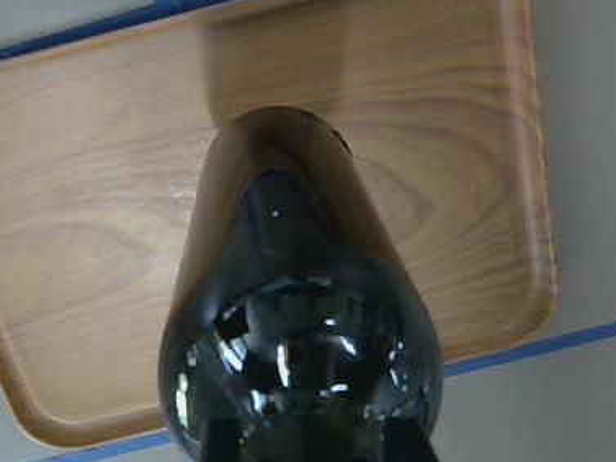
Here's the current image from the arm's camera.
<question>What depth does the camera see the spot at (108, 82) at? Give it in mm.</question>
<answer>roughly 356 mm</answer>
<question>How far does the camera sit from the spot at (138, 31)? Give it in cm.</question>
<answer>roughly 34.8 cm</answer>
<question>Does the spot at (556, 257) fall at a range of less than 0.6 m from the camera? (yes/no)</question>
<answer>yes</answer>
